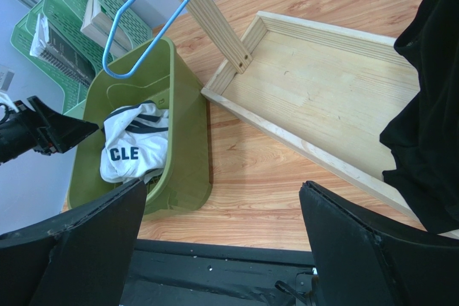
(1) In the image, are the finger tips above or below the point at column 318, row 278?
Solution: In the image, the finger tips are above the point at column 318, row 278.
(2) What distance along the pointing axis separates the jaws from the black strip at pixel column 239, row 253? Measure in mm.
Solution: 97 millimeters ahead.
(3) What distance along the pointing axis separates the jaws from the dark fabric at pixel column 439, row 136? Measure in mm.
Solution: 133 millimeters ahead.
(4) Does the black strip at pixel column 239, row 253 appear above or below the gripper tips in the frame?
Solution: The black strip at pixel column 239, row 253 appears below the gripper tips in the frame.
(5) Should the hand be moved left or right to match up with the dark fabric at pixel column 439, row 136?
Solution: The dark fabric at pixel column 439, row 136? right.
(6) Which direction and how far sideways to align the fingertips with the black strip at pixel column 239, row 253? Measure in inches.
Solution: 1.3 inches to the right to line up with the black strip at pixel column 239, row 253.
